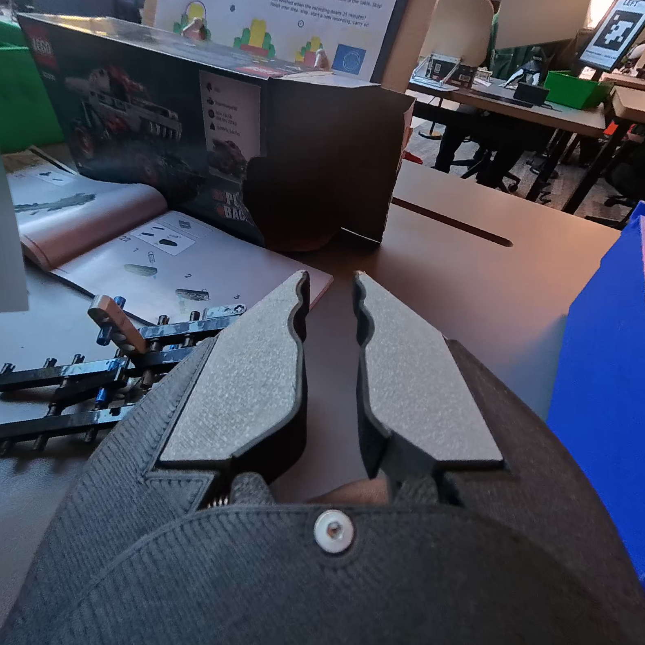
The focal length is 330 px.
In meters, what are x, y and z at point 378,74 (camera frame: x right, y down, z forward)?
(0.057, -0.250, 0.315)

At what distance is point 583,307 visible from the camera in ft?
0.840

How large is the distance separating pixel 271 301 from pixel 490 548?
0.085 metres

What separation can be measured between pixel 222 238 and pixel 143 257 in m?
0.072

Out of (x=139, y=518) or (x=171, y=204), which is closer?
(x=139, y=518)

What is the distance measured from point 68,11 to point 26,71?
57.90 inches

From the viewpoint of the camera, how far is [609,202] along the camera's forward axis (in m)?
1.772

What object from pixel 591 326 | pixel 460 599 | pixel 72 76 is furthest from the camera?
pixel 72 76

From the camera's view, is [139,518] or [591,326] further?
[591,326]

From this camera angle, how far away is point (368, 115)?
247 mm

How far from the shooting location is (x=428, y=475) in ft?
0.204

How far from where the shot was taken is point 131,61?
0.258 m

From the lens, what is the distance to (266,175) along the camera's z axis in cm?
27.2

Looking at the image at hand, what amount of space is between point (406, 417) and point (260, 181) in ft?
0.847

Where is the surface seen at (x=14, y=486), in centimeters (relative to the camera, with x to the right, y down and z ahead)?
(-14.6, 7.7, 16.6)

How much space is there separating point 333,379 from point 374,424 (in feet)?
0.508

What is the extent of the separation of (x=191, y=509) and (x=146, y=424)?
2.3 centimetres

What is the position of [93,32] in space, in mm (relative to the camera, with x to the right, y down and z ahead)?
(-187, -238, 263)

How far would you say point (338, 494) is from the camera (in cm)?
17.8

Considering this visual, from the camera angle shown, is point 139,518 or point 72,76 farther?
point 72,76

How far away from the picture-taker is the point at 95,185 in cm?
35.1

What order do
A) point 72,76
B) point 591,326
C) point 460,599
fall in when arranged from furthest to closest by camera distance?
point 72,76
point 591,326
point 460,599

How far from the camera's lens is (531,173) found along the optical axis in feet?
8.919
